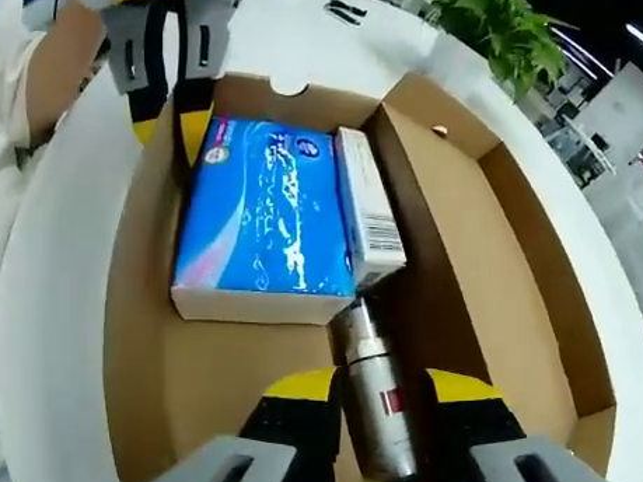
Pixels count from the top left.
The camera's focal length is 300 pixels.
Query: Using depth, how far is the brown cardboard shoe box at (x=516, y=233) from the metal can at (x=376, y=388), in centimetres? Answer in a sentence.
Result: In the real scene, the brown cardboard shoe box at (x=516, y=233) and the metal can at (x=376, y=388) are separated by 20.5 cm, point to point.
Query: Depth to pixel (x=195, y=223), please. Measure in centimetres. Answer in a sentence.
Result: Pixel (x=195, y=223) appears at a camera distance of 14.5 cm.
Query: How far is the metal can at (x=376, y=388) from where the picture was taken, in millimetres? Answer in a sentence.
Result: The camera is separated from the metal can at (x=376, y=388) by 154 mm.
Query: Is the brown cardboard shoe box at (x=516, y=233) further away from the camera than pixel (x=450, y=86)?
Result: Nope
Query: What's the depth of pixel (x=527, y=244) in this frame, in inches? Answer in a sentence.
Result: In camera coordinates, pixel (x=527, y=244) has a depth of 9.1 in.
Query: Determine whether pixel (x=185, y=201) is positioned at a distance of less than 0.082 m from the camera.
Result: Nope
